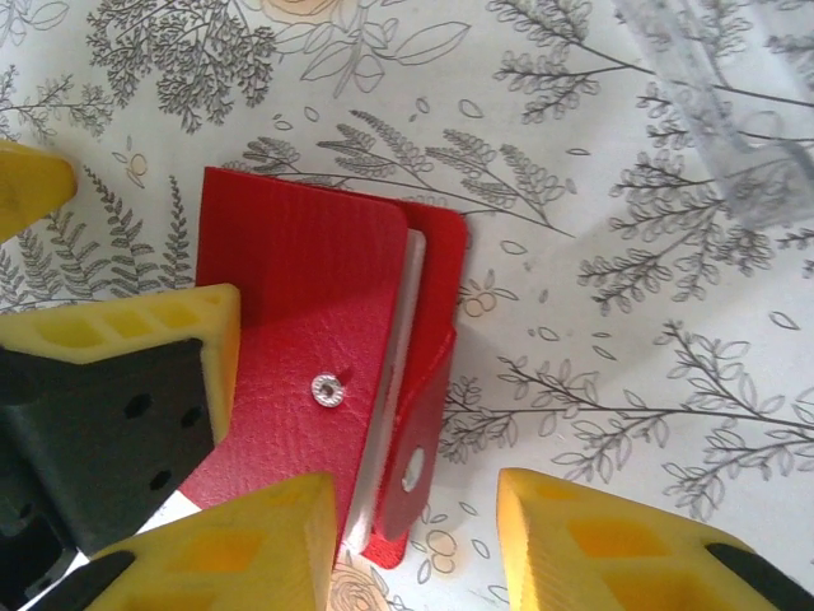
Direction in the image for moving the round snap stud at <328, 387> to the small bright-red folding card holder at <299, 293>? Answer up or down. up
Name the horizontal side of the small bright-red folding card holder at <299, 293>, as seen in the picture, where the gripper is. right
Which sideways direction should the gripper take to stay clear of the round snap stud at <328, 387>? right
